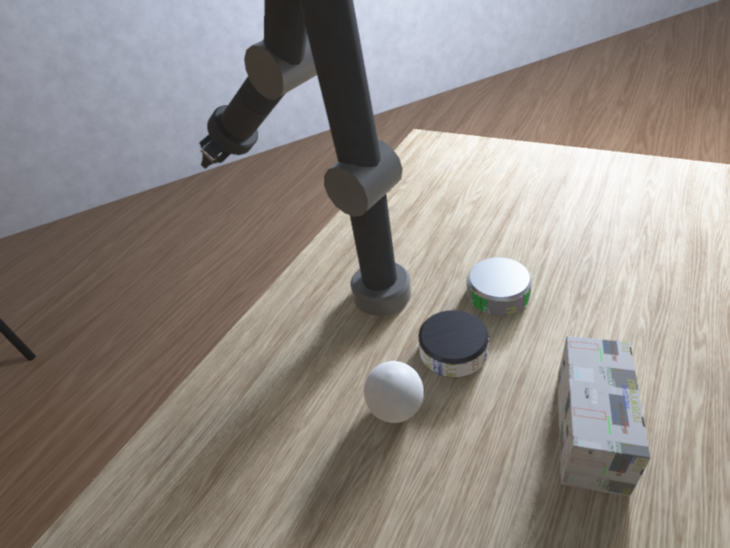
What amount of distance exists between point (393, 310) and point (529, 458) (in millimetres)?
254

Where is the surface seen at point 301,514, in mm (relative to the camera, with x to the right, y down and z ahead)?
(-64, 243, 485)

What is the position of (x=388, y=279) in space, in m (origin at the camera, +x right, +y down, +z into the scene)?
(0.031, 0.008, 0.649)

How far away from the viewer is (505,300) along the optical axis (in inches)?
24.31

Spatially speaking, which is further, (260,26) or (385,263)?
(260,26)

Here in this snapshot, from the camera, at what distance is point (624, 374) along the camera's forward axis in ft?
1.527

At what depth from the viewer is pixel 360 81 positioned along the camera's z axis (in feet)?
1.575

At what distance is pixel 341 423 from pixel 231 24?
222.3 cm

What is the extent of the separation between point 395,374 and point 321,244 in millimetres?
352

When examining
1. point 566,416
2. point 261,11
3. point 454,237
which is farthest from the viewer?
point 261,11

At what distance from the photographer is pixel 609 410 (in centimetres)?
44.0

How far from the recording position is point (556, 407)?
0.532 metres

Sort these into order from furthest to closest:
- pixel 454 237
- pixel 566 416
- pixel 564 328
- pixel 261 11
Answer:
1. pixel 261 11
2. pixel 454 237
3. pixel 564 328
4. pixel 566 416

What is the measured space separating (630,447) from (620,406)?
0.040m

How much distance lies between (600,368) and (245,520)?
1.270ft

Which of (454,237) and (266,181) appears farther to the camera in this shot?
(266,181)

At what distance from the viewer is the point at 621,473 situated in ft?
1.413

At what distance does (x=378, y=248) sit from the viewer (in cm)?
61.0

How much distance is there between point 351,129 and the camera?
503 millimetres

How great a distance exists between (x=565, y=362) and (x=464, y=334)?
4.73 inches

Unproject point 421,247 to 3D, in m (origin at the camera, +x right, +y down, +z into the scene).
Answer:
(0.090, -0.043, 0.769)

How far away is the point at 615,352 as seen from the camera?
485 millimetres

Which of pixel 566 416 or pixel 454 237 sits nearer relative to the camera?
pixel 566 416
